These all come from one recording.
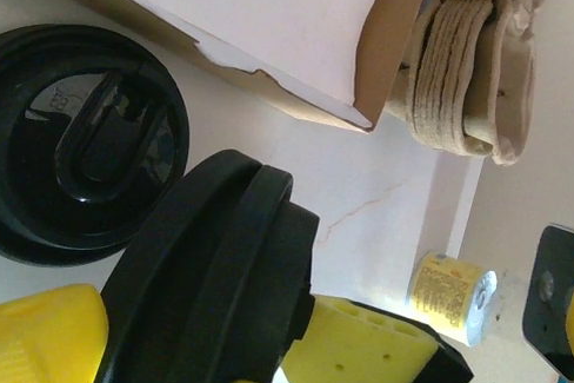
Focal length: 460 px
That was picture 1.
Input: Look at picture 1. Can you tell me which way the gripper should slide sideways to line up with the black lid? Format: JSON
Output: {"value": "left"}
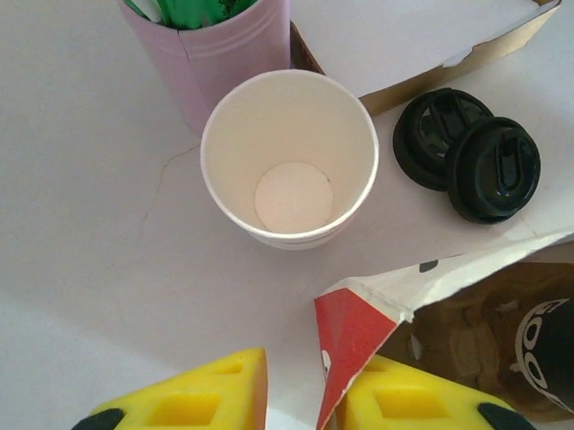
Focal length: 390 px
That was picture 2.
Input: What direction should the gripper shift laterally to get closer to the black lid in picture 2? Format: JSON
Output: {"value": "right"}
